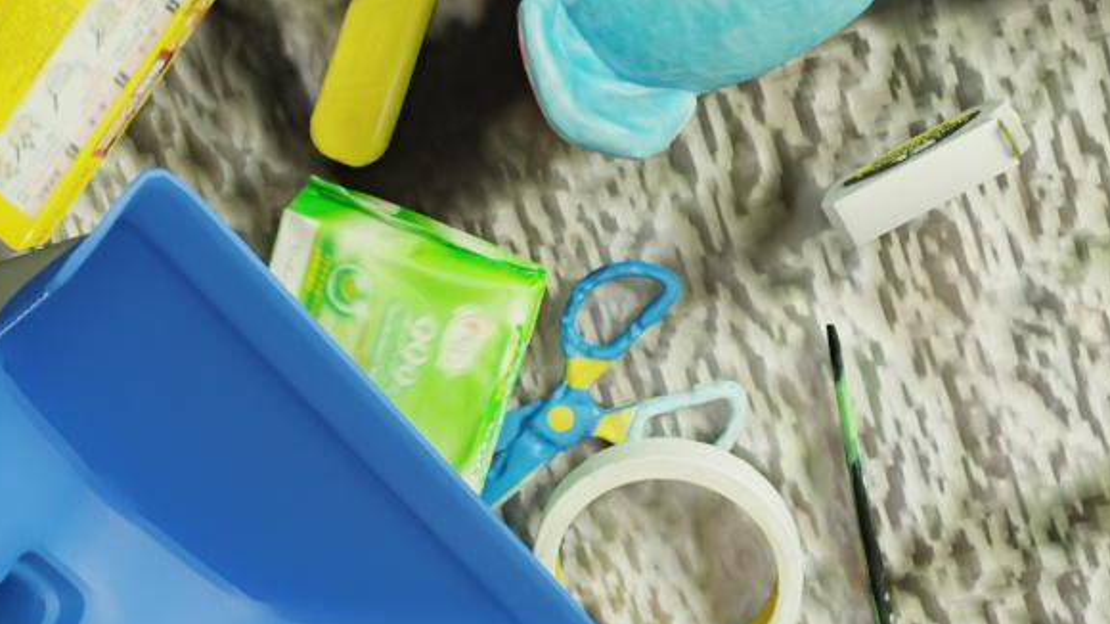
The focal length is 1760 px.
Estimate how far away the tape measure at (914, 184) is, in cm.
55.7
